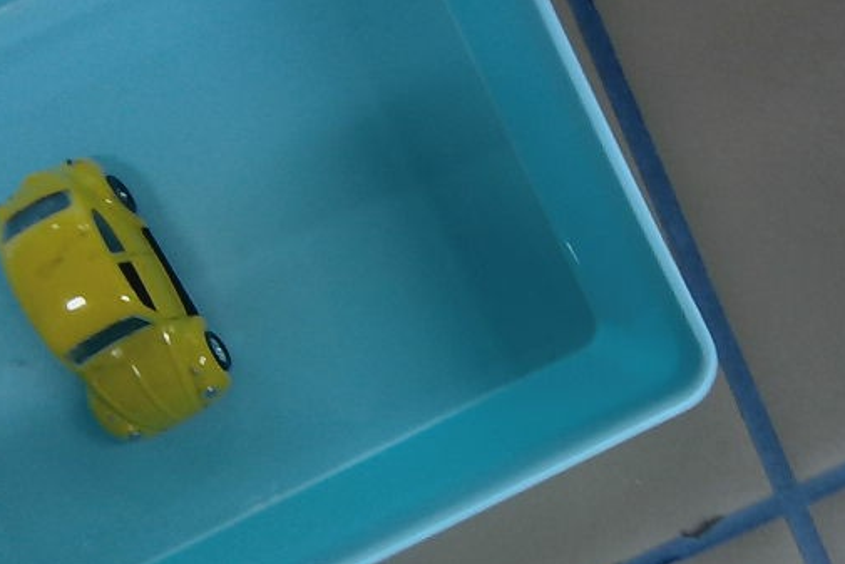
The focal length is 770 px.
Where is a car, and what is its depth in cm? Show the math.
Pixel: (89, 273)
Opposite edges: (30, 176), (181, 420)
Size in pixels = √((181 − 30)² + (420 − 176)²) = 287 px
Physical size ≈ 10.3 cm
Depth = focal length × physical size ÷ size in pixels = 770 × 10.3 ÷ 287 = 27.6 cm
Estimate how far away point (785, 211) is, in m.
0.321
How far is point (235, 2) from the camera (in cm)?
30.6
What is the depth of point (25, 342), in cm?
30.3
